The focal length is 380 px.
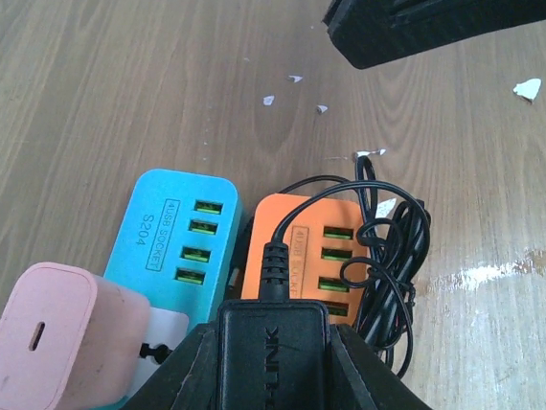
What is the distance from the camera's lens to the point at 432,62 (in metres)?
0.23

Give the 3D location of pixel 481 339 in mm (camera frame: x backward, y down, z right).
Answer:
(-167, 60, 94)

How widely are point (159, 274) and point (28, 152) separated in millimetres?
129

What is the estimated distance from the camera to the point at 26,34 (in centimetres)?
25.4

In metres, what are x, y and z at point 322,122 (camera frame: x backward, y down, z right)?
(-0.215, -0.047, 0.028)

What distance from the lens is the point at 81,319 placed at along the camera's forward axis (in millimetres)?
107

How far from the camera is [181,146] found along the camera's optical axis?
214 millimetres

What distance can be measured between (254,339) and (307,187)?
12.7 centimetres

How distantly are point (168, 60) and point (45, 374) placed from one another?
7.67 inches

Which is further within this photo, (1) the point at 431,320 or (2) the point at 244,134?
(2) the point at 244,134

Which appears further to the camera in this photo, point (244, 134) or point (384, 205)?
point (244, 134)

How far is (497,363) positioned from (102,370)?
160mm

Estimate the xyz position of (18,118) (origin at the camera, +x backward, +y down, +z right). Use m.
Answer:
(-0.227, -0.053, -0.156)

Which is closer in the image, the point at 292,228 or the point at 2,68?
the point at 292,228

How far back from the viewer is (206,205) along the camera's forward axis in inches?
6.61

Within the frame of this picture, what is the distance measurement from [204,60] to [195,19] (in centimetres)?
3.7

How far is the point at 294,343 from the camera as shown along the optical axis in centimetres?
8.1

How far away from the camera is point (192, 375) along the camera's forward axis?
0.215 feet

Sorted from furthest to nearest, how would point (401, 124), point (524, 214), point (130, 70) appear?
point (130, 70) > point (401, 124) > point (524, 214)

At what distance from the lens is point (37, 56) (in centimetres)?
24.6

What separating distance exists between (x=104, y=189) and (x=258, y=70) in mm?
114

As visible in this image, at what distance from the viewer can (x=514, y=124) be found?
0.684ft

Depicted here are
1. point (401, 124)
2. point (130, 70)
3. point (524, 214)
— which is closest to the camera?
point (524, 214)
